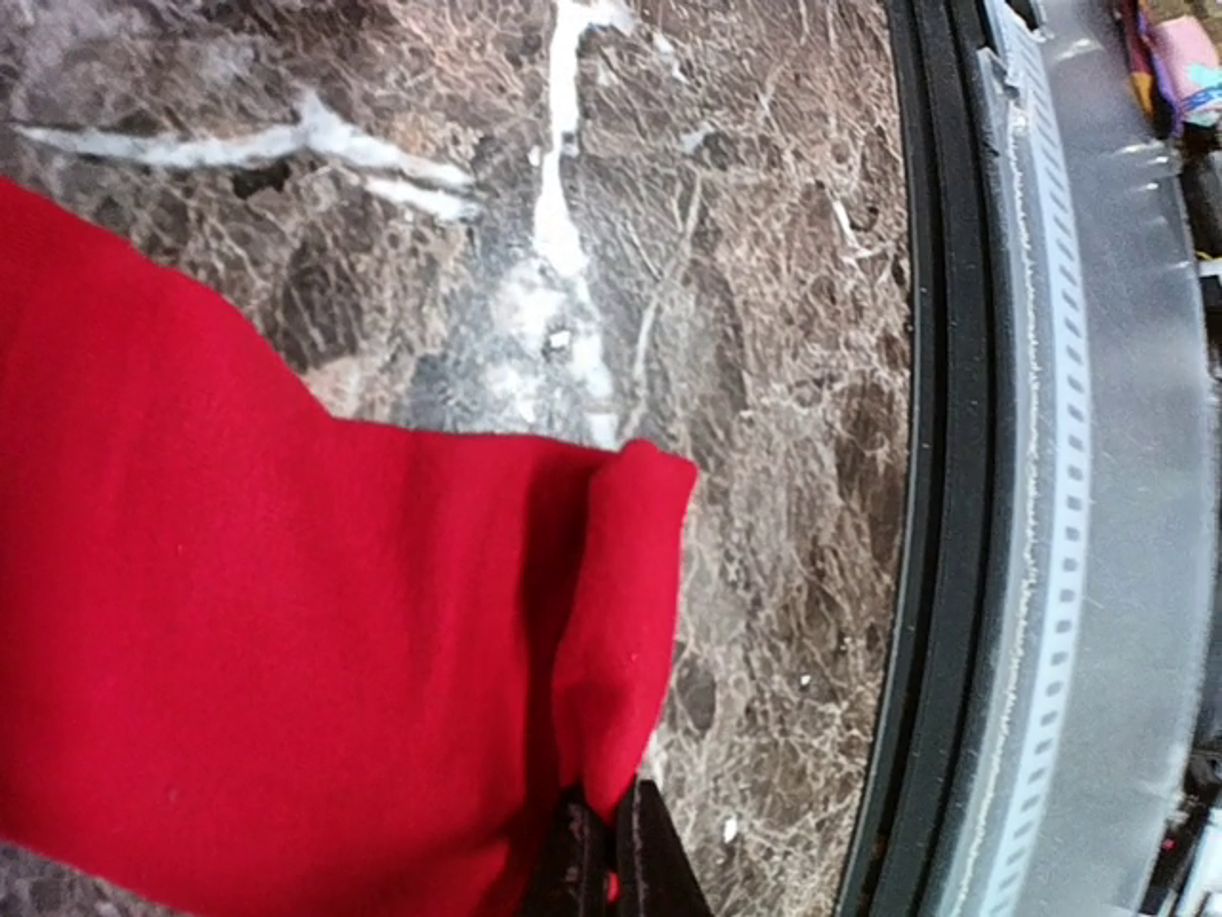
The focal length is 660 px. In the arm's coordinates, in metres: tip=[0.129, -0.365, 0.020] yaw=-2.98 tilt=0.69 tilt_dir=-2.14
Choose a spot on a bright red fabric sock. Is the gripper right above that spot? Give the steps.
Bright red fabric sock: at (319, 654)
Going straight down, the gripper lands at: (580, 781)
Offset right in the picture ≈ -0.040 m
Offset up in the picture ≈ 0.028 m
Picture right, in the arm's axes = (cos(yaw), sin(yaw)) = (cos(-2.98), sin(-2.98)) = (-0.987, -0.161)
Picture up, in the arm's axes = (-sin(yaw), cos(yaw)) = (0.161, -0.987)
Move = offset right × picture right + offset up × picture up = -0.040 × (-0.987, -0.161) + 0.028 × (0.161, -0.987) = (0.044, -0.021) m
Goal = tip + move = (0.129, -0.365) + (0.044, -0.021) = (0.173, -0.386) m
Length of the move = √(0.044² + (-0.021)²) = 0.049 m
Lined up (within 0.02 m)? 0.049 ≥ 0.02, so no
